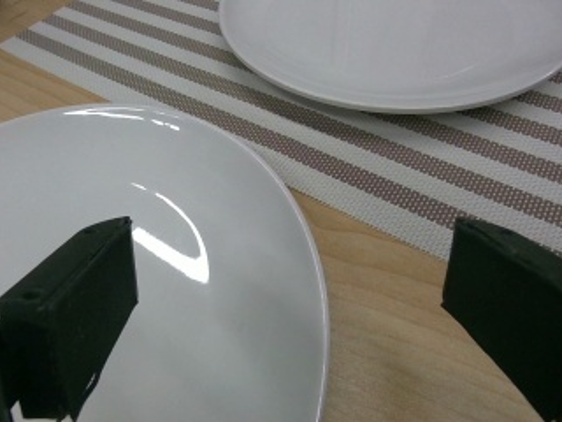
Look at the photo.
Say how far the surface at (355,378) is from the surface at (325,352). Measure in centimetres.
approx. 2.7 cm
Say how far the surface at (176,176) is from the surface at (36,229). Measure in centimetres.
approx. 6.5 cm
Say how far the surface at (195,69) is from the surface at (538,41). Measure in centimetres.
approx. 18.6 cm
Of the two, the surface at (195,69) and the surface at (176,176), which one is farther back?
the surface at (195,69)
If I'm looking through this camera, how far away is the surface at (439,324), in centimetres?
approx. 13.7 cm
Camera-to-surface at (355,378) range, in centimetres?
approx. 12.8 cm
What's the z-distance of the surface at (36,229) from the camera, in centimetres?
approx. 15.9 cm
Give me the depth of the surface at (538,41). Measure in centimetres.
approx. 20.6 cm
